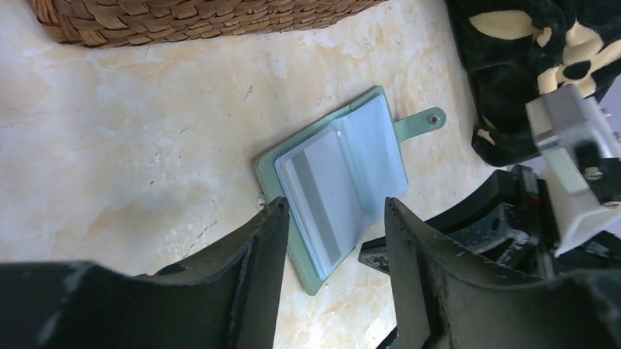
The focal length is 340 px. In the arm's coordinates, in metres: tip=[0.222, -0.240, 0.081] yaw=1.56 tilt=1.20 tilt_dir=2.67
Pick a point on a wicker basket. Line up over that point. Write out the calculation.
Wicker basket: at (97, 10)
Going straight down, the gripper lands at: (244, 204)
Error right in the picture: about -0.088 m
Error up in the picture: about 0.063 m
Picture right, in the arm's axes = (cos(yaw), sin(yaw)) = (cos(1.56), sin(1.56)) = (0.011, 1.000)
Picture up, in the arm's axes = (-sin(yaw), cos(yaw)) = (-1.000, 0.011)
Move = error right * picture right + error up * picture up = -0.088 * (0.011, 1.000) + 0.063 * (-1.000, 0.011) = (-0.064, -0.087) m
Goal = tip + move = (0.222, -0.240) + (-0.064, -0.087) = (0.158, -0.327) m
Distance to move = sqrt((-0.064)^2 + (-0.087)^2) = 0.108 m
Lined up before moving (within 0.02 m)? 0.108 >= 0.02, so no
